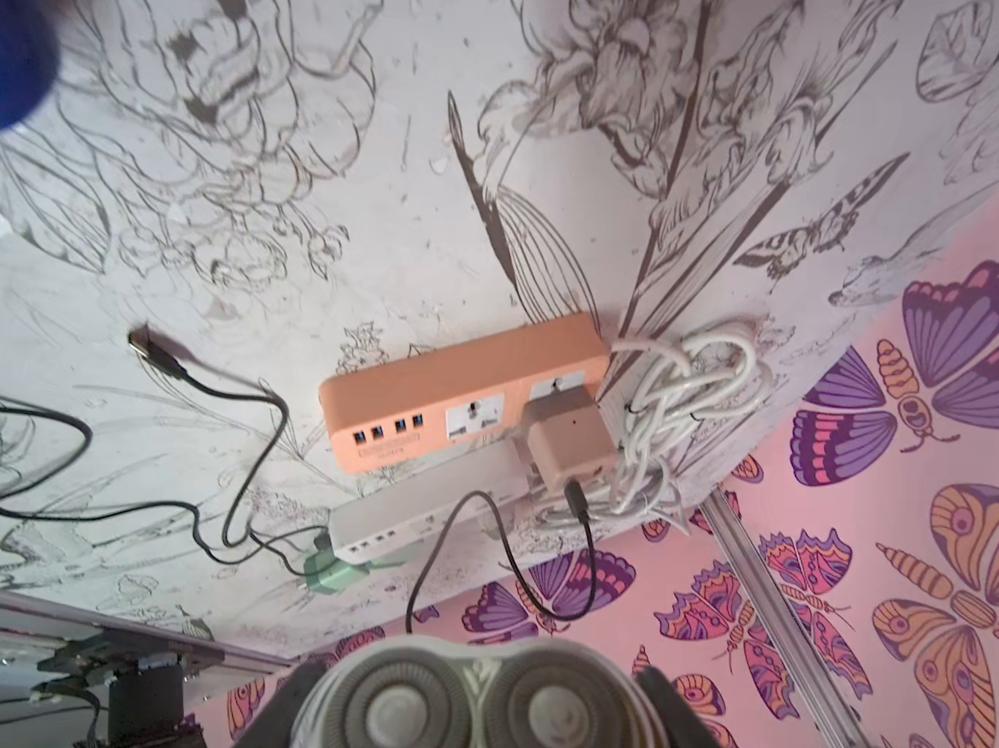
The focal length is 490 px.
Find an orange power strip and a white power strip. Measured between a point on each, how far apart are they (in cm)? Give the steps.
Orange power strip: at (408, 407), depth ≈ 25.3 cm
White power strip: at (402, 513), depth ≈ 37.4 cm
Difference across the image ≈ 7.7 cm
Depth difference = 37.4 − 25.3 = 12.1 cm
Straight-line distance = √(difference across the image² + depth difference²) = √(7.7² + 12.1²) = 14.3 cm
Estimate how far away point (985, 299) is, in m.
0.39
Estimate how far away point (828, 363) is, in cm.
49.2
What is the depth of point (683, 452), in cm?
57.3
